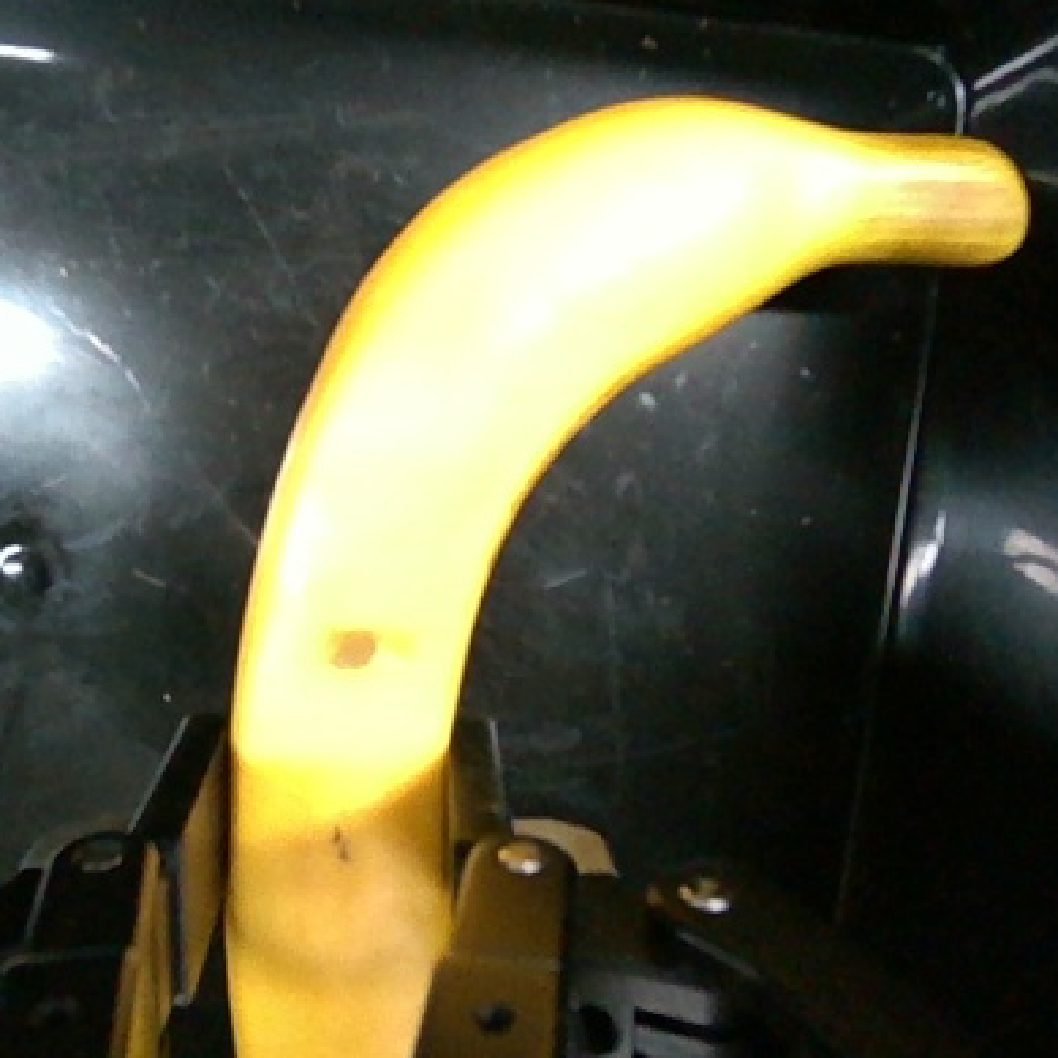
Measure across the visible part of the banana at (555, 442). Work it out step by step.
Actual size ≈ 13.0 cm
Edges: (231, 873), (798, 119)
Apparent size = sqrt((798 - 231)^2 + (873 - 119)^2) = 943 px
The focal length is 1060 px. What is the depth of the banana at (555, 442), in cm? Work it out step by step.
Distance = focal length * actual size / apparent size = 1060 * 13.0 / 943 = 14.6 cm
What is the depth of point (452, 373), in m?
0.139
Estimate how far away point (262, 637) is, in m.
0.142
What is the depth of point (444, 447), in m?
0.140
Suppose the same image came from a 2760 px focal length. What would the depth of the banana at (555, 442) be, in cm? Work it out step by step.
Distance = focal length * actual size / apparent size = 2760 * 13.0 / 943 = 38.0 cm
